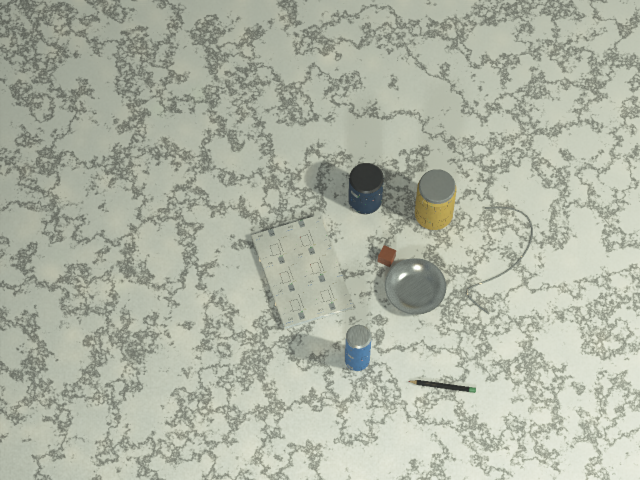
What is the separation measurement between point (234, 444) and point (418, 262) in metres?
0.564

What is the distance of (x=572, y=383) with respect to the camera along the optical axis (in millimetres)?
4619

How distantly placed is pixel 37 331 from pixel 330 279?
0.634 metres

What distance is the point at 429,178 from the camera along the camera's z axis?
15.306 feet

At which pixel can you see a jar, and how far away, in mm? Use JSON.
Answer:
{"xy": [435, 199], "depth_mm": 4644}

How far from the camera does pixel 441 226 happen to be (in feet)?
15.592

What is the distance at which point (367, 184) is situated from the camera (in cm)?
469.2

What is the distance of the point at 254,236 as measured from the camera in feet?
15.556

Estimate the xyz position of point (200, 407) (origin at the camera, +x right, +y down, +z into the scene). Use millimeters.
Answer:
(-250, 351, 4589)

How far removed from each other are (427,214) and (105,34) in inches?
34.25

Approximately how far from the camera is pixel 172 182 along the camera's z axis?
4813 mm

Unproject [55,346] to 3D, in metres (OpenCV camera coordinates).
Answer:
(-0.561, 0.226, 4.645)

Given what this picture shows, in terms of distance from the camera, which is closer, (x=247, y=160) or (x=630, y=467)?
(x=630, y=467)

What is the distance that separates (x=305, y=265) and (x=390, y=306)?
8.00 inches

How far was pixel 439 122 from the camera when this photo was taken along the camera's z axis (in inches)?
192.22

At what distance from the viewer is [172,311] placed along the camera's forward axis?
15.359 feet

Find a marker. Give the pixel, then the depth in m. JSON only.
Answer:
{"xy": [444, 386], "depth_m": 4.602}
